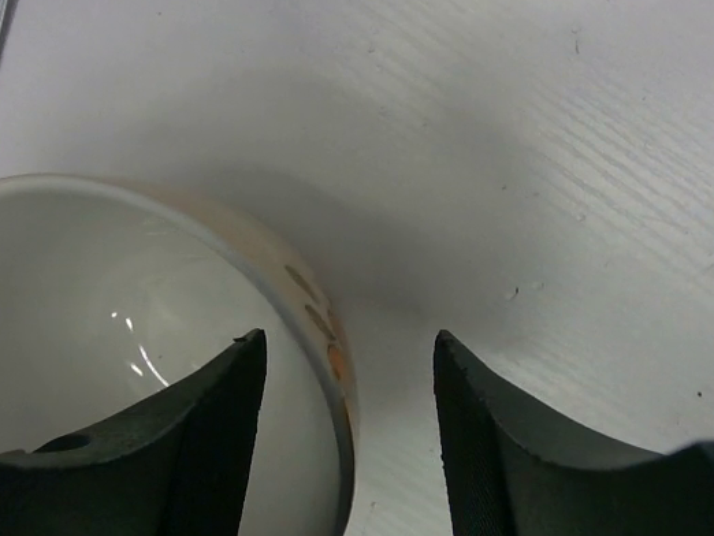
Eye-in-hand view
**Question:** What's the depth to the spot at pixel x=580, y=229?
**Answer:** 14.4 centimetres

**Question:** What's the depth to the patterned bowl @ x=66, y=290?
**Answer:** 15.9 centimetres

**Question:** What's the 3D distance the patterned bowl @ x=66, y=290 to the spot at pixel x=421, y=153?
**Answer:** 11.1 centimetres

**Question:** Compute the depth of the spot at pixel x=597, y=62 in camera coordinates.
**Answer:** 13.2 centimetres

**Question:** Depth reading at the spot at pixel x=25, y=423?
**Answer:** 15.5 centimetres

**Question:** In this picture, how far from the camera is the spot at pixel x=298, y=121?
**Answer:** 15.4 centimetres

